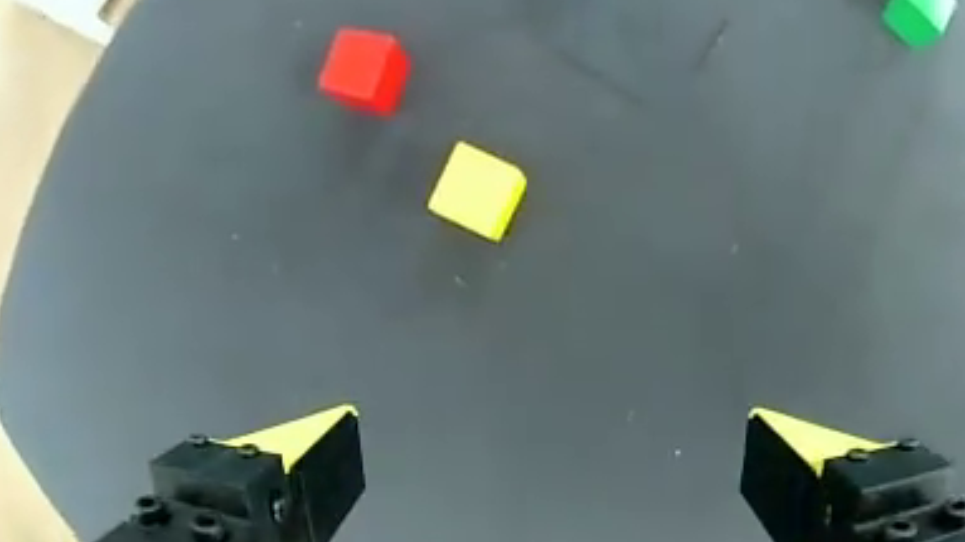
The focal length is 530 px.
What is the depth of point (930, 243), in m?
0.236
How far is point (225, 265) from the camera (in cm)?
25.0
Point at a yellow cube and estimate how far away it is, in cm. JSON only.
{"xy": [479, 187], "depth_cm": 21.8}
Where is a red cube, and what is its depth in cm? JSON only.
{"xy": [366, 61], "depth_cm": 22.6}
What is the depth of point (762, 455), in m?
0.099
